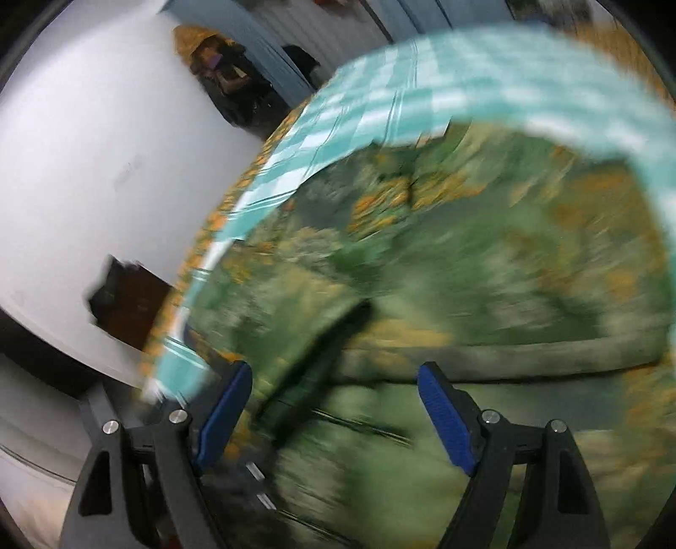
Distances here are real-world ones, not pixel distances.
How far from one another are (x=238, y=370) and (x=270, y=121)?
2.53 metres

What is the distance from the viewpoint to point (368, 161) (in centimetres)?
33.4

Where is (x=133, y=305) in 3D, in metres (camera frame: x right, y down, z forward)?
(-1.002, 0.070, 1.014)

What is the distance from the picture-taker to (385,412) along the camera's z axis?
16.5 cm

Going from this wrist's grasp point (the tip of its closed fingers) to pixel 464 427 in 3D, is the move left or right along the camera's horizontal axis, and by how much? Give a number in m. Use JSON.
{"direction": "right", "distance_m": 0.043}

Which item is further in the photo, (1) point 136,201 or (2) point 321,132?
(1) point 136,201

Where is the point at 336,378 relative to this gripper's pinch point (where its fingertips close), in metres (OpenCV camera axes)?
(0.001, 0.032, 0.069)

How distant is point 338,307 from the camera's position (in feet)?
0.65

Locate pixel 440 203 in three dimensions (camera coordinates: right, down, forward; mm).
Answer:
(111, -92, 244)

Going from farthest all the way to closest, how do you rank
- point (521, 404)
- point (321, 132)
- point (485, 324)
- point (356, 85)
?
1. point (356, 85)
2. point (321, 132)
3. point (485, 324)
4. point (521, 404)

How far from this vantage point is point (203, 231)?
652 millimetres

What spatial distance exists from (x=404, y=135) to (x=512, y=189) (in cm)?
28.4

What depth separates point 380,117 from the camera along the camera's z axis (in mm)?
482

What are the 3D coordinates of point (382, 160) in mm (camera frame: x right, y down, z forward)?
(64, -175, 310)

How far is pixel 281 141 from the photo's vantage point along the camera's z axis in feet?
2.50

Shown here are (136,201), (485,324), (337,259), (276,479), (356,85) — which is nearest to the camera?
(485,324)

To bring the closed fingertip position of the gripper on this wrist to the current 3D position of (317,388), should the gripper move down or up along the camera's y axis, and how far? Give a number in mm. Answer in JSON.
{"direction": "down", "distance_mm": 42}

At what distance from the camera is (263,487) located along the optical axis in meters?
0.17

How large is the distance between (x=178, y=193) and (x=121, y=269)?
0.94m

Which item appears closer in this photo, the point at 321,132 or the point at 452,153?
the point at 452,153

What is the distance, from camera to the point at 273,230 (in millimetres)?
401

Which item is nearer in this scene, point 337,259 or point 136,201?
point 337,259

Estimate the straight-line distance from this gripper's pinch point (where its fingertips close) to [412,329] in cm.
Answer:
6.9

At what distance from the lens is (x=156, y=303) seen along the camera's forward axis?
113.5cm

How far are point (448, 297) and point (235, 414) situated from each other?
152 mm

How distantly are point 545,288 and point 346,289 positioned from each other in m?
0.15

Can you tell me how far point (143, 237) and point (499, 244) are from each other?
198.7 centimetres
